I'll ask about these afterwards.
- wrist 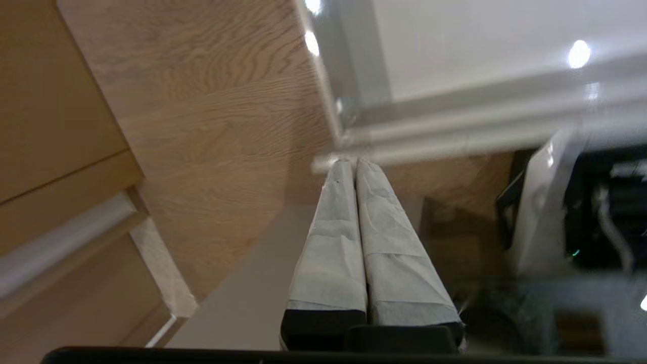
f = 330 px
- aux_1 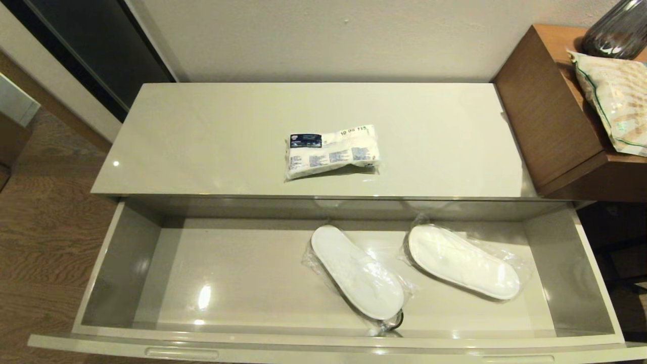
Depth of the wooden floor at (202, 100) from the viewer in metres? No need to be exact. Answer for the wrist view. Roughly 1.3 meters.
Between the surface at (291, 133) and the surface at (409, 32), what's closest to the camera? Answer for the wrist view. Should be the surface at (409, 32).
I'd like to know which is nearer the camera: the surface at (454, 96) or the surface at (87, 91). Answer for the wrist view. The closer one is the surface at (454, 96).
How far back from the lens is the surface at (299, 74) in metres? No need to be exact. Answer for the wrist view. The depth is 1.1 meters.
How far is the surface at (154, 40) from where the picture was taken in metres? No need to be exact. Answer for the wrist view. The camera is 1.2 meters from the surface at (154, 40).
